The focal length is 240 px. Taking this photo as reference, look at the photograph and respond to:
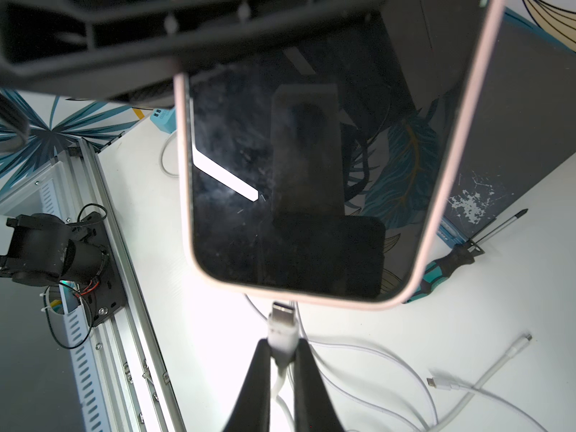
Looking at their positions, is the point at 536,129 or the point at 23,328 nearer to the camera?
the point at 536,129

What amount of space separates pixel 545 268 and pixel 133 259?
0.620m

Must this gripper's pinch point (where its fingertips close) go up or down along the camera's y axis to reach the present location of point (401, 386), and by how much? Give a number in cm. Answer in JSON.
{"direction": "down", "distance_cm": 14.6}

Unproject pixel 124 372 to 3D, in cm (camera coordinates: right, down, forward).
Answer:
(-25.7, 22.8, 37.6)

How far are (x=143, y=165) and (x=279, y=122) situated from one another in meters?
0.532

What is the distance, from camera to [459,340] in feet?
1.011

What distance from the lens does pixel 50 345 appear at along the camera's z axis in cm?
41.0

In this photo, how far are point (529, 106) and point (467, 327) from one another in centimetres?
28.7

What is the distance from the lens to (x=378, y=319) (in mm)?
331

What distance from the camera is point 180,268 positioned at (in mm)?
412

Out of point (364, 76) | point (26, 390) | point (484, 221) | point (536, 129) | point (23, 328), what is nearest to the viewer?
point (364, 76)

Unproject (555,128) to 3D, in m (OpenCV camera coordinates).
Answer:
(0.343, -0.105, 0.320)

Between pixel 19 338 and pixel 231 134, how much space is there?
0.634m

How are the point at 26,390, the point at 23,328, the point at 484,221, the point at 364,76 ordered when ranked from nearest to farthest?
the point at 364,76, the point at 484,221, the point at 26,390, the point at 23,328

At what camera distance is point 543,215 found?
334 mm

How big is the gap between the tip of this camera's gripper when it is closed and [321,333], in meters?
0.268

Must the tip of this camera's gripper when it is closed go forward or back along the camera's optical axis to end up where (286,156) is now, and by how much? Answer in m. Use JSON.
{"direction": "back", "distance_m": 0.029}

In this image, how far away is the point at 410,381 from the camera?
305mm

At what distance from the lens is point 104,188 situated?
513 mm

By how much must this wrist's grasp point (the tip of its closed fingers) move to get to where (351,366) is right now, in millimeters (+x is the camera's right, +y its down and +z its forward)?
(84, 133, 226)

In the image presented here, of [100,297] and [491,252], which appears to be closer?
[491,252]

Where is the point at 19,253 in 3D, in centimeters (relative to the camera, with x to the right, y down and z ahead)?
(-35.1, 4.6, 30.7)

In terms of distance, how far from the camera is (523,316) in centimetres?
30.4

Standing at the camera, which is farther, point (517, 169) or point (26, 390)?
point (26, 390)

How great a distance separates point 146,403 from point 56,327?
22.3 centimetres

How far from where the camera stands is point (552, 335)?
11.57 inches

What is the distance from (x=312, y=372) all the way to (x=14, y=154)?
30.29 inches
